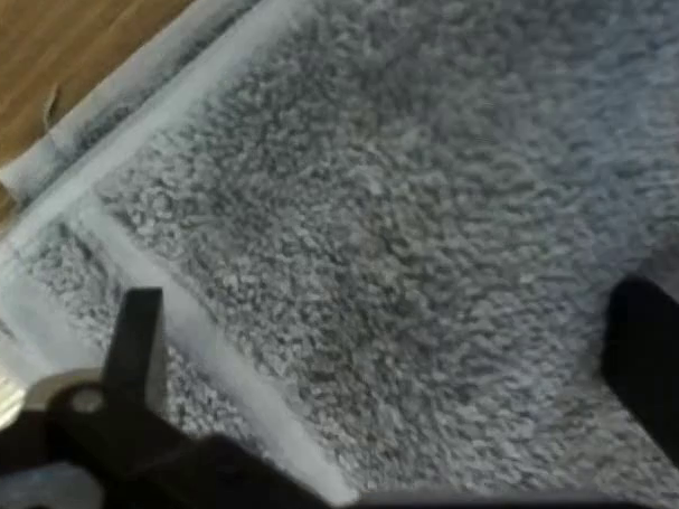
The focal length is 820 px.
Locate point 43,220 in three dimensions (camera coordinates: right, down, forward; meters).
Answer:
(-0.069, -0.008, 0.184)

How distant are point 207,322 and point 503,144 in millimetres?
76

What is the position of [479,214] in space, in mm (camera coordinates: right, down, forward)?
(28, -8, 171)

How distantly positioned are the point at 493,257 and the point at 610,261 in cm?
2.4

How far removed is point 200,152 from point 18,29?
0.049m

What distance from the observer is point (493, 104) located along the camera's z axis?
16.4cm

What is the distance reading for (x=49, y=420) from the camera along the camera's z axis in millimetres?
111

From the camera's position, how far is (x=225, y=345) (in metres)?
0.189

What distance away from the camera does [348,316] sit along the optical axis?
0.609 feet

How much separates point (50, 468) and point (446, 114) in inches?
3.98

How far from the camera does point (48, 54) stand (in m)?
0.175

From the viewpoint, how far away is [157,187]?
0.177m

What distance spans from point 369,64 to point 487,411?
83mm

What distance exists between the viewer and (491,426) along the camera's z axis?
0.194 metres

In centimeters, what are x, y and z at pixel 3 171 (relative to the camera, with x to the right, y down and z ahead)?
(-8.0, -2.0, 18.8)

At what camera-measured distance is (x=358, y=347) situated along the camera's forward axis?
7.43 inches

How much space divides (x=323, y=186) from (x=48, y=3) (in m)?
0.071

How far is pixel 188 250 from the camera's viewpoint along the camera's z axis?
0.596ft
